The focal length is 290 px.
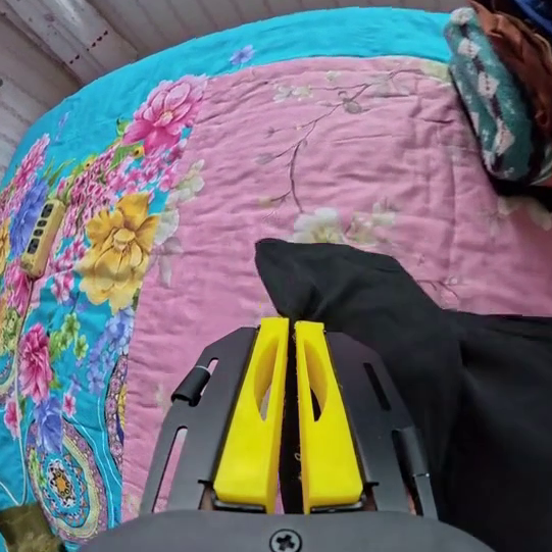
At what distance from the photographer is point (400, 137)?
1.315 feet

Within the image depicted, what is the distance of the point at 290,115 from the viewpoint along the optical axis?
1.576 feet

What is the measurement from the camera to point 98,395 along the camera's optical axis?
45.1cm

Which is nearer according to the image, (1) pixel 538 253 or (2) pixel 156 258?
(1) pixel 538 253

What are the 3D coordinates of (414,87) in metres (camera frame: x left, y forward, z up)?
(-0.239, 0.425, 0.351)

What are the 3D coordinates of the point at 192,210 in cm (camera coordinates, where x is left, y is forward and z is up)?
(14.6, 49.0, 11.6)

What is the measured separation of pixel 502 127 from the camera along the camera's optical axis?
0.863 feet

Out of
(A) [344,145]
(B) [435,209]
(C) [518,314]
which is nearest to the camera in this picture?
(C) [518,314]

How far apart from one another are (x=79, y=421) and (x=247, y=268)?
467 mm

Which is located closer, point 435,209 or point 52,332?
point 435,209

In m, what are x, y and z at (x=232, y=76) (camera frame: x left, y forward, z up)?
(0.106, 0.579, 0.463)

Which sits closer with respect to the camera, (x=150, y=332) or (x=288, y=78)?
(x=150, y=332)

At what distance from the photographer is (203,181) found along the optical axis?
19.82 inches

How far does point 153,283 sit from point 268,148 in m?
0.299

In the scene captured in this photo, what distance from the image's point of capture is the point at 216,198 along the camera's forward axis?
0.478m

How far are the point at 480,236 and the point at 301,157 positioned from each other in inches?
11.47

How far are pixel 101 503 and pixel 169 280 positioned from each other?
1.543 ft

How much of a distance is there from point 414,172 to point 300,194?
0.568ft

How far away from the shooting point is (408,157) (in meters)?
0.389

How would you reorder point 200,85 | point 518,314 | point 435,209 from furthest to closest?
point 200,85
point 435,209
point 518,314

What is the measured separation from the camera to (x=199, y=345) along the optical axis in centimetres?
40.5

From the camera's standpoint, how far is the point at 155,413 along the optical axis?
0.402 metres

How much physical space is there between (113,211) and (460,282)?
64.7 centimetres
